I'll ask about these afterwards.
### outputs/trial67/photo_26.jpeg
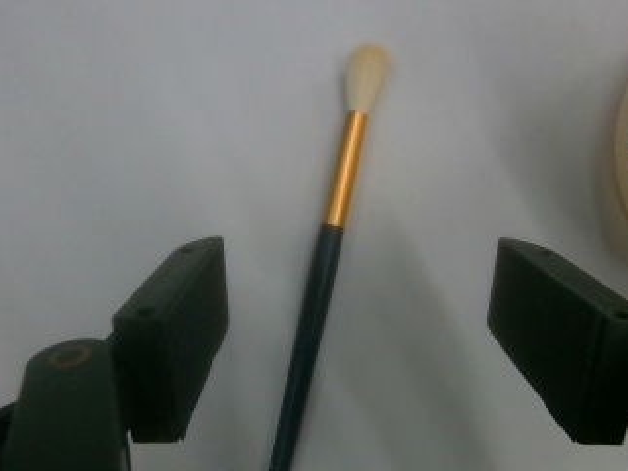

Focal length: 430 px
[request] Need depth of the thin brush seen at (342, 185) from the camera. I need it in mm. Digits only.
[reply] 132
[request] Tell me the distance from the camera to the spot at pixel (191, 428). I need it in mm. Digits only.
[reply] 133
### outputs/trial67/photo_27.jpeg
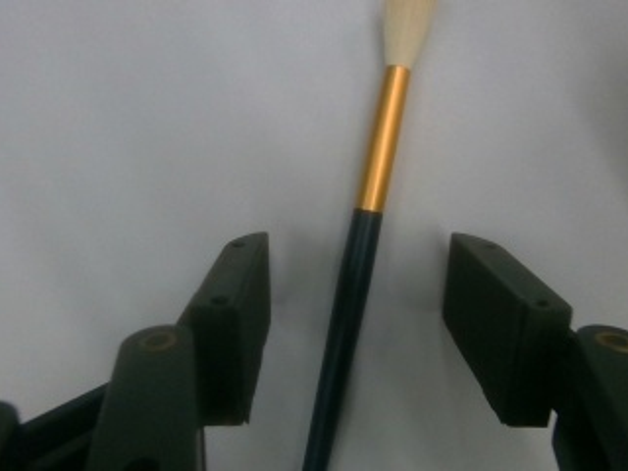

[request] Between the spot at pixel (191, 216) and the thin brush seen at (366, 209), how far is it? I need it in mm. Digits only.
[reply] 48
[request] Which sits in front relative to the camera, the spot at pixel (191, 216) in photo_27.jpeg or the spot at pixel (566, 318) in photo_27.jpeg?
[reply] spot at pixel (566, 318) in photo_27.jpeg
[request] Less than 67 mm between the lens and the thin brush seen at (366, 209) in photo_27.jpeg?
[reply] nope
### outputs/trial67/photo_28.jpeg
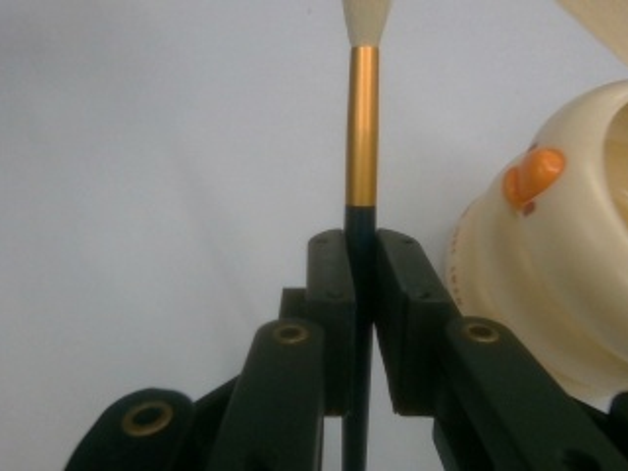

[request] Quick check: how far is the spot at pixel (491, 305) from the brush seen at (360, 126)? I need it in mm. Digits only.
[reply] 116
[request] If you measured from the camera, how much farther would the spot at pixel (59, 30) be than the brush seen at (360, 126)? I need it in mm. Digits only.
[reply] 157
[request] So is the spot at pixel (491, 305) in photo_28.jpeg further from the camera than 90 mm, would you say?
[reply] yep
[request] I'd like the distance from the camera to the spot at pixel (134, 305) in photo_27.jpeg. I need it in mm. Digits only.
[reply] 121
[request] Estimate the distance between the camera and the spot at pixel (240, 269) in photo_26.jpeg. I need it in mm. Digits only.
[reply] 136
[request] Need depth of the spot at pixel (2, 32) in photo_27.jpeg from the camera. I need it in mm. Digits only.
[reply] 118
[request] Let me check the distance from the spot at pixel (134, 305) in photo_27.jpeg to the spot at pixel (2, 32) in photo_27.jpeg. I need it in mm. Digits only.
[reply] 84
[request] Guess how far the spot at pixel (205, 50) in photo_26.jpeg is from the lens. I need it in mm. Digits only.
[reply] 139
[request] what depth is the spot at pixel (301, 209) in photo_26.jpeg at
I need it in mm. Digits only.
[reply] 138
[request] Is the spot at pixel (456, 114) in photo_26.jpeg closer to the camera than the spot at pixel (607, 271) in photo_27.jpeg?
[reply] nope
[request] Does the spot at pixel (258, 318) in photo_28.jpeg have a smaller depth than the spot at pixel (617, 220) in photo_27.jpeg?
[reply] nope
